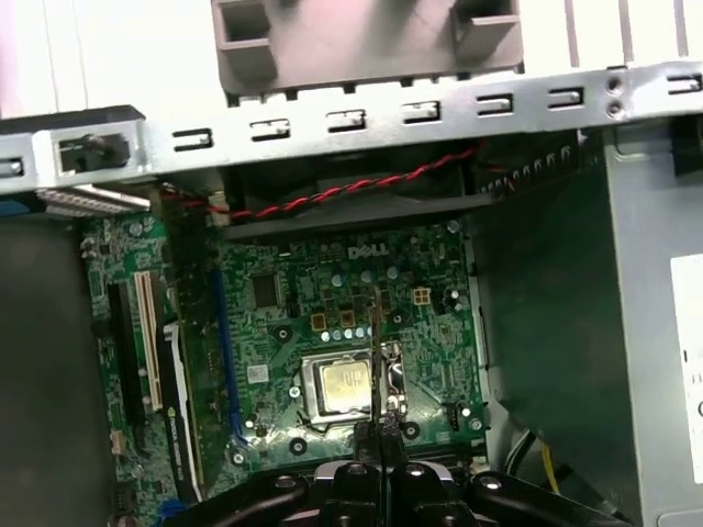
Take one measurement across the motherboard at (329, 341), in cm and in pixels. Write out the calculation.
Real size ≈ 24.3 cm
Edges: (102, 372), (472, 323)
Size in the image = √((472 - 102)² + (372 - 323)²) = 373 px
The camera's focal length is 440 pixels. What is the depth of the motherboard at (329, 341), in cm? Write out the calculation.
Depth = focal length × real size / size in the image = 440 × 24.3 / 373 = 28.7 cm
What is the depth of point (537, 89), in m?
0.128
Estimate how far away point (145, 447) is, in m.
0.279
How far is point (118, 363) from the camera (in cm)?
27.5
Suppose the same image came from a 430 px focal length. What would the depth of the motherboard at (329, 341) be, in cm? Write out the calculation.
Depth = focal length × real size / size in the image = 430 × 24.3 / 373 = 28.0 cm
